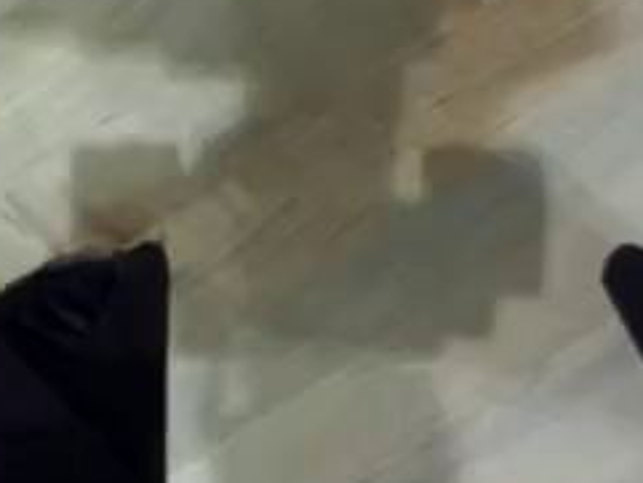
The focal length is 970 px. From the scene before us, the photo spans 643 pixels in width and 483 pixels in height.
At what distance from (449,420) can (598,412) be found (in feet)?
0.203

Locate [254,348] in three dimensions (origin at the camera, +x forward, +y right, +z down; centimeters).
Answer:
(40.7, -2.8, 4.4)

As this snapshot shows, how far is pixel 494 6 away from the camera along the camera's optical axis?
40.4cm

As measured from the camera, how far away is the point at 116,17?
0.383m

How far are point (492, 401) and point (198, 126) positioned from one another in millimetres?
167

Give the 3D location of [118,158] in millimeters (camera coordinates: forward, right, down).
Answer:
(390, -83, -34)

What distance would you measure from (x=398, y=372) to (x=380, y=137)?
0.321ft

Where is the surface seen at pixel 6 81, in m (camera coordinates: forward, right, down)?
(0.380, -0.128, -0.065)

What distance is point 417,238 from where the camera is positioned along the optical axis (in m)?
0.411

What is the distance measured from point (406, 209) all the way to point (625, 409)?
0.124 meters

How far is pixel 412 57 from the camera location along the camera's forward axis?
40.2 cm

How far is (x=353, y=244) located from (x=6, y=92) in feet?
0.510

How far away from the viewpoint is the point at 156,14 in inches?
15.16

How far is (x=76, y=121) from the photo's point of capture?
0.385m

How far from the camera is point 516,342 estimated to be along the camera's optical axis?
16.61 inches

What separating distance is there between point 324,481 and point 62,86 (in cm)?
19.7

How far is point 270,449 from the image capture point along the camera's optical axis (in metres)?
0.413

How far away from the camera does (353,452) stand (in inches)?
16.45
